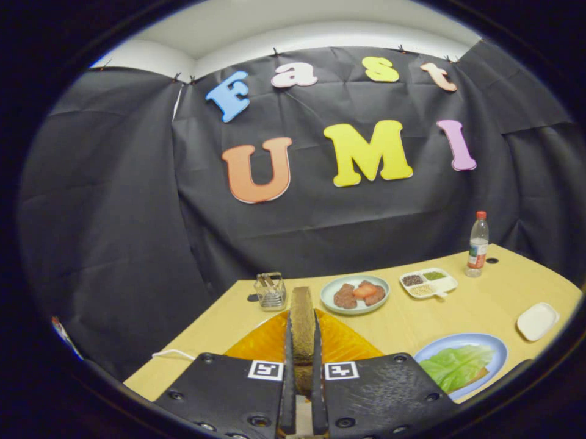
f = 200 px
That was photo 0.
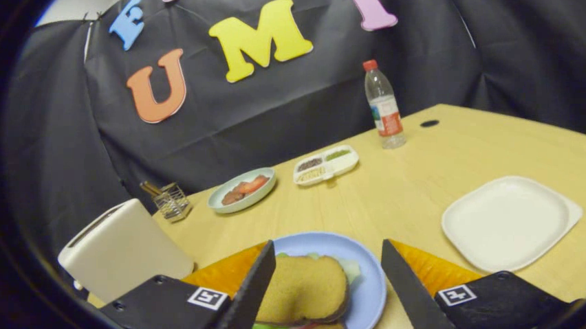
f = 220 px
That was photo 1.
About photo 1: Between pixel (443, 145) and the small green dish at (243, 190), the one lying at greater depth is the small green dish at (243, 190).
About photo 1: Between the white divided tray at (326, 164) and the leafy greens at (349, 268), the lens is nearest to the leafy greens.
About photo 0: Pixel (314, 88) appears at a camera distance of 74.2 centimeters.
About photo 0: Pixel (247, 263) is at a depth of 90.2 centimeters.
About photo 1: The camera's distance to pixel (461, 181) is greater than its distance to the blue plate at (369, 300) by 11.5 centimeters.
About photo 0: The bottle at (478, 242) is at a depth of 38.1 centimeters.
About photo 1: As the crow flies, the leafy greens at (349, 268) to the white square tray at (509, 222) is 18.1 centimeters.
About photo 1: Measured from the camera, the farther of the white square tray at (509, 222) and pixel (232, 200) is pixel (232, 200).
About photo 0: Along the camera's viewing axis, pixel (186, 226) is 85.6 centimeters out.
